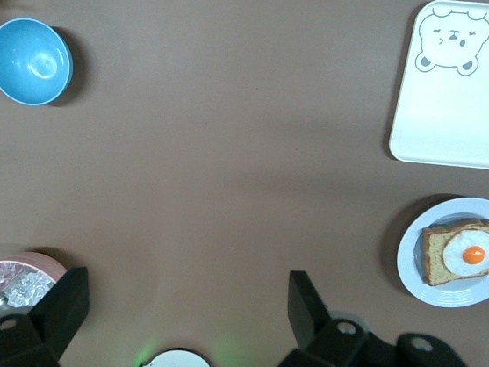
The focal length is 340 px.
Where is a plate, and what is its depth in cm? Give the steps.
Pixel: (437, 129)
Edge pixels: (439, 0), (439, 164)
Apparent size = 164 - 0 = 164 px
Physical size ~ 27.4 cm
Distance from the camera = focal length * physical size / apparent size = 340 * 27.4 / 164 = 56.8 cm
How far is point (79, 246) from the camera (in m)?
0.672
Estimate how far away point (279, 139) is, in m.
0.609
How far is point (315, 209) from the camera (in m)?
0.637
